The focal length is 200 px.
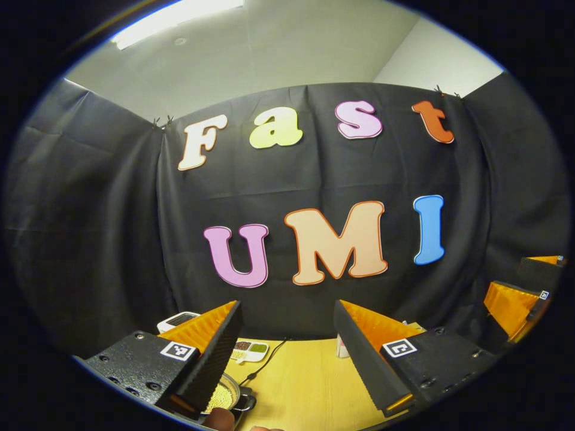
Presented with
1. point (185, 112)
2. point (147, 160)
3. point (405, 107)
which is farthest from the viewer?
point (185, 112)

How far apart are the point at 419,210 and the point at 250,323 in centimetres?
86.9

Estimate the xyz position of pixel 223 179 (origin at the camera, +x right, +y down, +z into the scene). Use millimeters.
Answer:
(-266, -168, 749)

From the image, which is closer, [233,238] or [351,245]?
[351,245]

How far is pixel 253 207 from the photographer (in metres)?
0.71

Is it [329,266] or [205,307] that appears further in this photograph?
[205,307]

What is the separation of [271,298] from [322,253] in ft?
0.96

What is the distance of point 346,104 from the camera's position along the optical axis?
658mm

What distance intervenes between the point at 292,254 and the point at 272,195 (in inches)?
10.03

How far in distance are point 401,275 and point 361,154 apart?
0.54 m

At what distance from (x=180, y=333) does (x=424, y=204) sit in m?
0.77

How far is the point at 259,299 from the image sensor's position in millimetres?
700

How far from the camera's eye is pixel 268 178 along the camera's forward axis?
2.313 feet

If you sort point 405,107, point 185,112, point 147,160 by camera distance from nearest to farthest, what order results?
1. point 405,107
2. point 147,160
3. point 185,112

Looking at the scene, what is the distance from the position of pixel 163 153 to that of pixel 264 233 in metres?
0.77

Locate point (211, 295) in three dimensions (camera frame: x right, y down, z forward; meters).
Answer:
(-0.347, 0.411, 0.752)

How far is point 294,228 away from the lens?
0.67 metres

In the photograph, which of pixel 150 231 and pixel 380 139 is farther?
pixel 150 231

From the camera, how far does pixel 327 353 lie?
533 mm

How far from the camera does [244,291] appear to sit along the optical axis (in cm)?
71.6

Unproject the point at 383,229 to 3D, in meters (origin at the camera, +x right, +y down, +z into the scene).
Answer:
(0.341, 0.056, 0.619)

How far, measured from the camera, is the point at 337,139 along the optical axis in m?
0.66

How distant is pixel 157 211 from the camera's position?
818 mm
